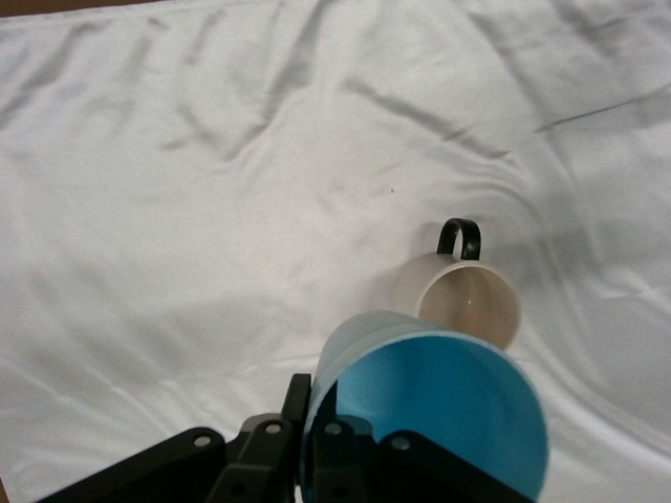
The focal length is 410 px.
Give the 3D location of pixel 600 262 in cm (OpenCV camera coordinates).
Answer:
(27.9, 0.7, 43.0)

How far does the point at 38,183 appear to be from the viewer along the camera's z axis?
0.365 m

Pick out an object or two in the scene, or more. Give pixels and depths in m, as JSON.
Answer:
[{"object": "blue cup", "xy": [439, 408], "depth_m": 0.183}, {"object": "mug", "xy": [466, 303], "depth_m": 0.415}, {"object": "cloth", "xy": [209, 210], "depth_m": 0.383}]

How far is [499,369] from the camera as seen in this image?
0.150m

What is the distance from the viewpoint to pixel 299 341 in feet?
1.345

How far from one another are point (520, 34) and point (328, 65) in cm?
18.9

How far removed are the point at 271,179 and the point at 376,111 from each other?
0.119 metres

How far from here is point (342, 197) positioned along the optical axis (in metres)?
0.393

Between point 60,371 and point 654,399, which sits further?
point 654,399

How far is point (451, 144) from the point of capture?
1.299ft

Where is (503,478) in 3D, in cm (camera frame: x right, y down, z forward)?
(5.7, 7.7, 14.0)

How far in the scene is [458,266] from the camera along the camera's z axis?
32.8 cm

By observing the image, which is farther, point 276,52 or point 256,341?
point 256,341

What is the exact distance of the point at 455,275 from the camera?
0.410 m

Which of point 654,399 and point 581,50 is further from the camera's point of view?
point 654,399

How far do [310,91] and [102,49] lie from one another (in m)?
0.186

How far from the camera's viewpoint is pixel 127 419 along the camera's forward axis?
405 millimetres

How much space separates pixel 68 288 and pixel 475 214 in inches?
15.78
